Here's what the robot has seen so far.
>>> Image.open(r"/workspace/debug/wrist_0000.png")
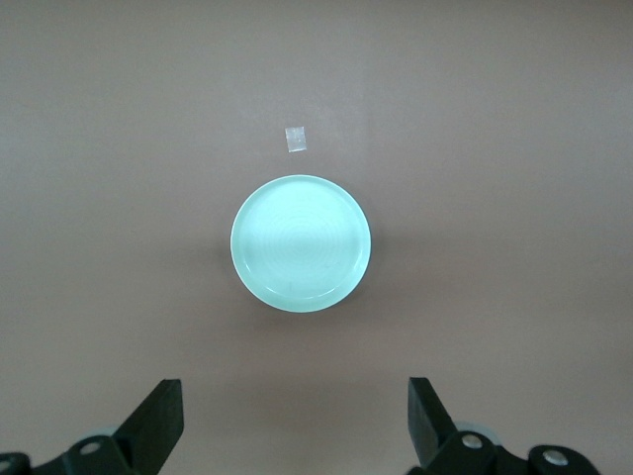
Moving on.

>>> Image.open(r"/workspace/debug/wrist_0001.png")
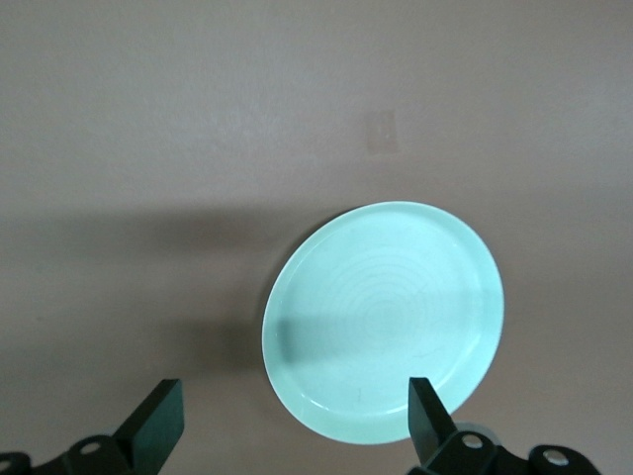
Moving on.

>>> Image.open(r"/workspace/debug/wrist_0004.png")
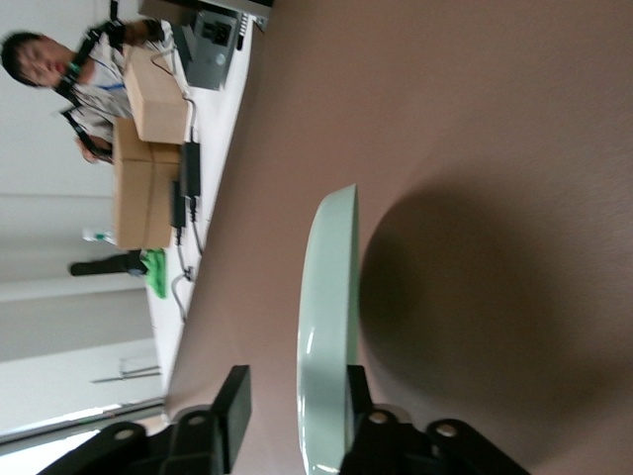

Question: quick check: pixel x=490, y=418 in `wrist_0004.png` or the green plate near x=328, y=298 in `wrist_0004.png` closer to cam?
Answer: green plate near x=328, y=298 in `wrist_0004.png`

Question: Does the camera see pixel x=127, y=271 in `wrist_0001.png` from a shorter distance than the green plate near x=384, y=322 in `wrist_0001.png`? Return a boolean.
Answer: true

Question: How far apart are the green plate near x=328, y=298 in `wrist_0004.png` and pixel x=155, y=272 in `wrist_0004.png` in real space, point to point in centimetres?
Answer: 106.4

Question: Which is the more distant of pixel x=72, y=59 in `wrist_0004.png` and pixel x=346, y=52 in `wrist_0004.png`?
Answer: pixel x=72, y=59 in `wrist_0004.png`

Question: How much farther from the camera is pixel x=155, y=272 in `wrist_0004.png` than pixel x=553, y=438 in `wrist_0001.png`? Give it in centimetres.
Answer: 76.9

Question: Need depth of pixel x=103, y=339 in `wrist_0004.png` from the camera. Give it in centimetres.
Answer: 253.1

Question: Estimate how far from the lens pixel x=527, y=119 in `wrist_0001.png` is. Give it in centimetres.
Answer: 28.6

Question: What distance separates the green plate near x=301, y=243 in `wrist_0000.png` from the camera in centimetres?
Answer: 52.0

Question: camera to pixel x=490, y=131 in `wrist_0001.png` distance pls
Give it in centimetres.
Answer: 28.1

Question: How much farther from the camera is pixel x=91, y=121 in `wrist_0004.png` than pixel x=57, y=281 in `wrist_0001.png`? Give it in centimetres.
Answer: 132.4

